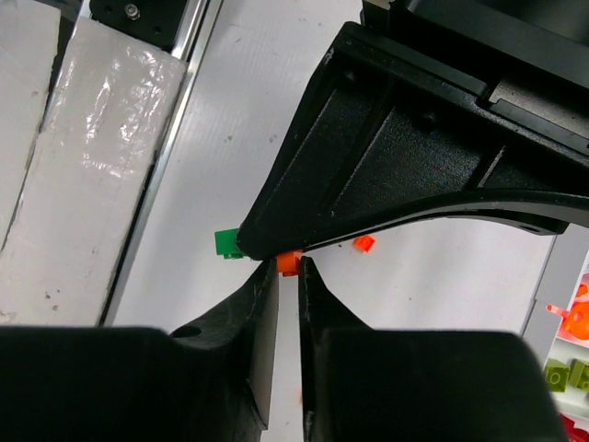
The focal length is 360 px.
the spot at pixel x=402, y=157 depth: 12.1 centimeters
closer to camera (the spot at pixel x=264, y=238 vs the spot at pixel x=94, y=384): the spot at pixel x=94, y=384
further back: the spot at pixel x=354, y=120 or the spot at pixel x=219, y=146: the spot at pixel x=219, y=146
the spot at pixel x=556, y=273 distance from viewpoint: 40.9 centimeters
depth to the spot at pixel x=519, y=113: 10.2 centimeters
